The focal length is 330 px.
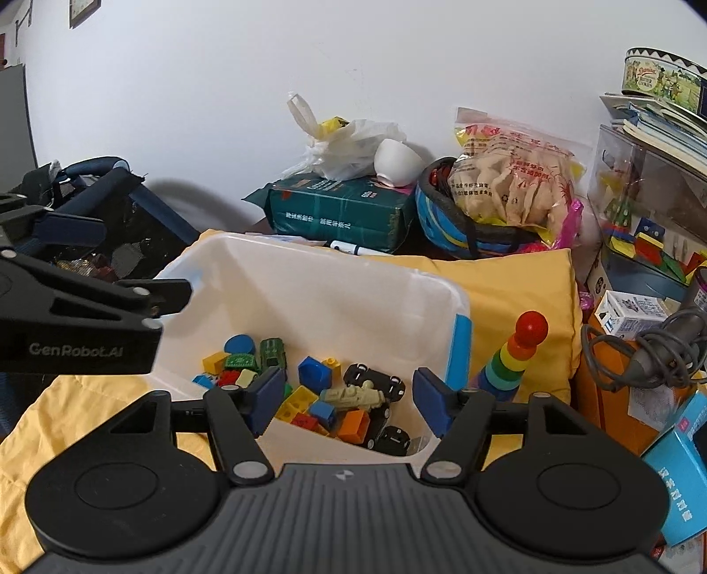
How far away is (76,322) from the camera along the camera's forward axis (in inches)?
2.83

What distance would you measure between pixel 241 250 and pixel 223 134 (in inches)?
23.83

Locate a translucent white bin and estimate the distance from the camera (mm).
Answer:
[336,287], 306 mm

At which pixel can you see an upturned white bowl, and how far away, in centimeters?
(398,161), 53.8 centimeters

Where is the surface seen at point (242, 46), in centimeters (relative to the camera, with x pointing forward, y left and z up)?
(56.6, 25.1, 58.4)

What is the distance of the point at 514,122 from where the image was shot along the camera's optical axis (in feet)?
1.61

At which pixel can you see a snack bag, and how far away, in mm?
(508, 190), 427 mm

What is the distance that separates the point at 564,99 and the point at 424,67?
0.27 meters

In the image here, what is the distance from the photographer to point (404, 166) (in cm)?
54.0

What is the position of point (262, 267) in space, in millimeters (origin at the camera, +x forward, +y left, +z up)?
(325, 90, 32)

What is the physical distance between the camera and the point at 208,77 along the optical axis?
2.100 feet

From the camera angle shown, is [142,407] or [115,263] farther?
[115,263]

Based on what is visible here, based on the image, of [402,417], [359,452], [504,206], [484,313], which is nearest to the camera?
[359,452]

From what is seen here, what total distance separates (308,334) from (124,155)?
1097 mm

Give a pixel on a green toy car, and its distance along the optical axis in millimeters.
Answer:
(272, 351), 349 millimeters

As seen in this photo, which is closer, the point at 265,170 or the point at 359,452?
the point at 359,452

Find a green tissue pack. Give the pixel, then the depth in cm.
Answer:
(345, 212), 54.4 cm

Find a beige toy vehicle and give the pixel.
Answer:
(354, 398)

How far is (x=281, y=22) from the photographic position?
508 millimetres

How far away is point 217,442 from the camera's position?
0.07 m

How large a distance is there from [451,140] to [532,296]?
0.37 metres

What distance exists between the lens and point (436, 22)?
1.392ft

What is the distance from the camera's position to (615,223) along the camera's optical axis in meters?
0.35
